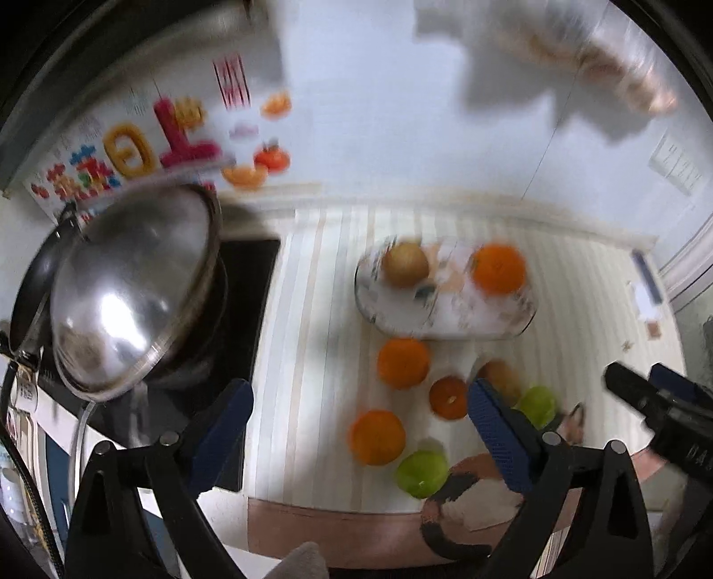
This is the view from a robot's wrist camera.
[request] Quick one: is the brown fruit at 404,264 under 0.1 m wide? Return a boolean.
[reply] true
